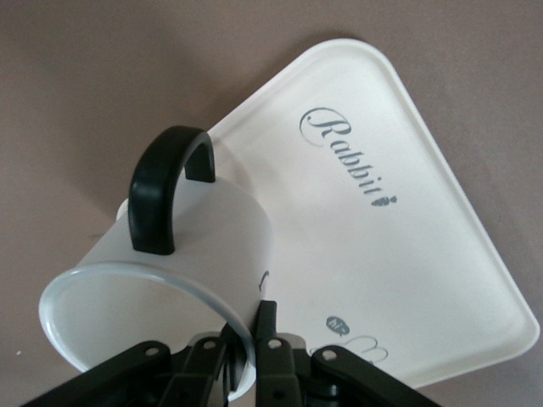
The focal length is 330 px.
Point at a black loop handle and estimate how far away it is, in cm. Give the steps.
Pixel: (181, 146)
Opposite edges: (133, 246), (200, 129)
Span in pixels = sqrt((200 - 133)^2 + (246 - 129)^2) = 135 px
True span ≈ 5.4 cm
Distance = focal length * true span / span in pixels = 330 * 5.4 / 135 = 13.2 cm
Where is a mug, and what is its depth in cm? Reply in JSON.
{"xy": [176, 271], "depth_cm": 12.2}
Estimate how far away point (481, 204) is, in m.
0.224
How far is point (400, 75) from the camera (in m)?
0.188
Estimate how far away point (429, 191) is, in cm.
21.8
